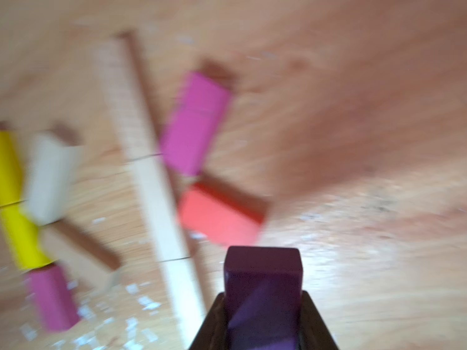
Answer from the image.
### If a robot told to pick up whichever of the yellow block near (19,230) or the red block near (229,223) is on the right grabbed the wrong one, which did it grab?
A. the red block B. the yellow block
B.

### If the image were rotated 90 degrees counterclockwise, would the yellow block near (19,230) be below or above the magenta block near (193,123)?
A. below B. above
A.

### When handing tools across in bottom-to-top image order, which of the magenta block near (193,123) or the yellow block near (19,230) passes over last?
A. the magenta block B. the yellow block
A.

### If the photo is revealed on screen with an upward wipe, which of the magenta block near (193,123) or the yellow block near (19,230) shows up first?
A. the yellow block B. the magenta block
A.

